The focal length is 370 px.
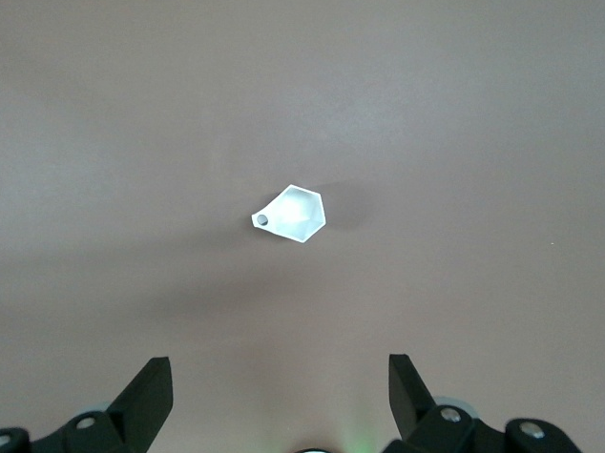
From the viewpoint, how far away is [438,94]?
0.596 meters

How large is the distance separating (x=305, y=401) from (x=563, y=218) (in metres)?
0.566

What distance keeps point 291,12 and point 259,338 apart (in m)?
0.552

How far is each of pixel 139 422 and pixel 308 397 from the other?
0.631m

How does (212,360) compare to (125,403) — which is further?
(212,360)

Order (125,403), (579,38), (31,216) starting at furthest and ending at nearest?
(31,216) > (579,38) > (125,403)

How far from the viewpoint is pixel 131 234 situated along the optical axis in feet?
2.108

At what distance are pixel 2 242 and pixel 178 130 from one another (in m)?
0.373

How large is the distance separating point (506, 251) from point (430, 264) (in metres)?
0.133

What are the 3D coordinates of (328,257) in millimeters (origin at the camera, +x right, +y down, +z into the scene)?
(46, 53, 646)

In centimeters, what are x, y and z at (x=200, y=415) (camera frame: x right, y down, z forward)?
(-19.4, 36.1, 70.1)

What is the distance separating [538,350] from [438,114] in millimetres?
467

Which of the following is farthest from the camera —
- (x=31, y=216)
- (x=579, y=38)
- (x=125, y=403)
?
(x=31, y=216)

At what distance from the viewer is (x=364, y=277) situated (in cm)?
65.0

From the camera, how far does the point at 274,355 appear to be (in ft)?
2.227

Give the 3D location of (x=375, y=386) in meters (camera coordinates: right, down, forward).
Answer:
(0.137, 0.300, 0.687)

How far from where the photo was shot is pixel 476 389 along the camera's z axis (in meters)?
0.683

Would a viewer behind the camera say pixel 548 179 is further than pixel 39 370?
No

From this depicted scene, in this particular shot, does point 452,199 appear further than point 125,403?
Yes

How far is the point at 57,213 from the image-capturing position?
635 mm

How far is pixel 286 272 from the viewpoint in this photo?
0.651 m

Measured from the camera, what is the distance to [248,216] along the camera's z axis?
641mm

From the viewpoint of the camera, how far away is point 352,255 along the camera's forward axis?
2.114 ft
